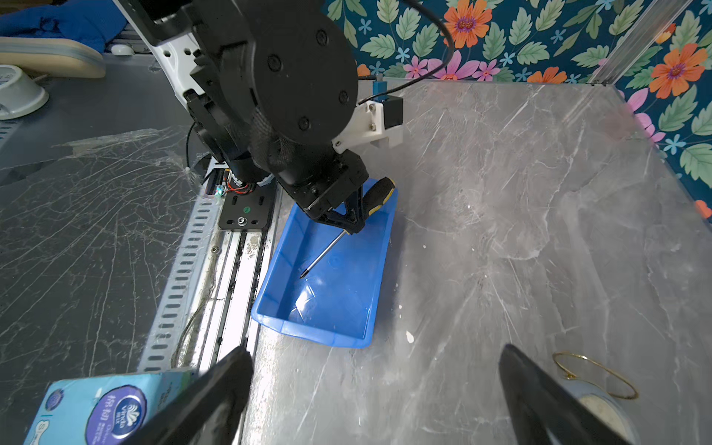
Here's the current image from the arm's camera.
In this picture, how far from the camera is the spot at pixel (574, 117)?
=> 0.512 m.
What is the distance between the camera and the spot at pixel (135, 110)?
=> 0.471 m.
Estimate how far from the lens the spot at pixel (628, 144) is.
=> 0.483 m.
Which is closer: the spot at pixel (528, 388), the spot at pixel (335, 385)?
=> The spot at pixel (528, 388).
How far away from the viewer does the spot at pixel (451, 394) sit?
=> 0.291 m.
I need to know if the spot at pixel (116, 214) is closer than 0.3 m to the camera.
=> No.
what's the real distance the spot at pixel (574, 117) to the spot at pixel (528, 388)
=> 0.619 m.
